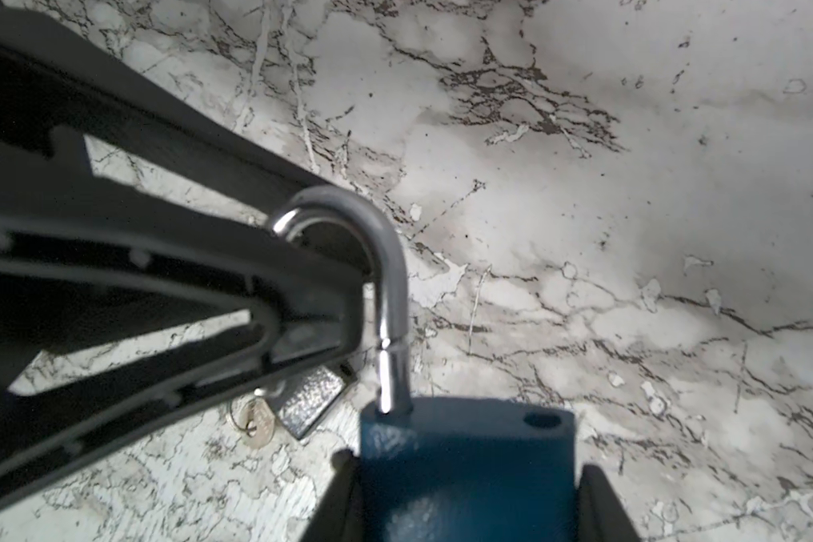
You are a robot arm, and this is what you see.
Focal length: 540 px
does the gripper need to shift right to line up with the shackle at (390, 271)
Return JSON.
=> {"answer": false}
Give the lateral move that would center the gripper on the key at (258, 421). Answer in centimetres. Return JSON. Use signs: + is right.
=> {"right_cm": -8.2}
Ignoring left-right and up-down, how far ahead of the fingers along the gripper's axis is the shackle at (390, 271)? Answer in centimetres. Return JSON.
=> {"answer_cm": 1.7}
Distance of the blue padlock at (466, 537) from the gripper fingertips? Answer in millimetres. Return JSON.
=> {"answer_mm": 10}
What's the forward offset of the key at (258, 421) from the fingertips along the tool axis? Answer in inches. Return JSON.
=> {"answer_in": 3.3}
